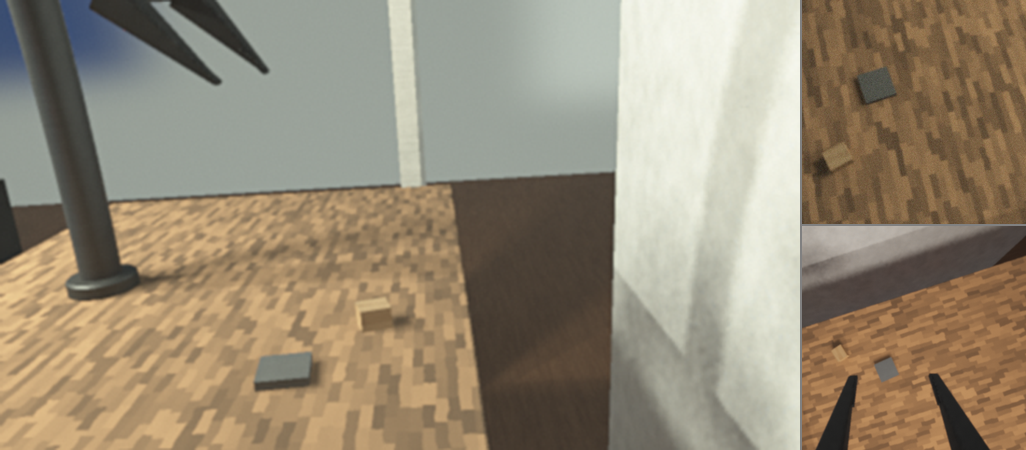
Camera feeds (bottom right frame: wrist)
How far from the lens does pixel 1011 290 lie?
1.637 ft

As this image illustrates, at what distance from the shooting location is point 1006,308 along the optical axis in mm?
488

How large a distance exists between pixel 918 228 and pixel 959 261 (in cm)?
53.3

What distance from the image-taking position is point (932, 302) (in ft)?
1.50

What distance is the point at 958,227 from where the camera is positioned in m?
0.83

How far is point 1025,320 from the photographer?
0.49 meters

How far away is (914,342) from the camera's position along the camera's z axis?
43.0 centimetres

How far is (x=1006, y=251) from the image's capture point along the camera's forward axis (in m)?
1.33

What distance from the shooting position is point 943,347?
1.447ft

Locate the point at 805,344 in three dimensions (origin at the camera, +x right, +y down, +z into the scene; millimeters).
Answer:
(-293, 19, 377)

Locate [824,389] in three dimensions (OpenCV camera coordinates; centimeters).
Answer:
(-23.3, 13.6, 36.8)

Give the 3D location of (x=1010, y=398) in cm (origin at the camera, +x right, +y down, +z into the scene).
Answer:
(23.0, 15.4, 44.8)

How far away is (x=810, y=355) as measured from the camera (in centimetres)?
37.5
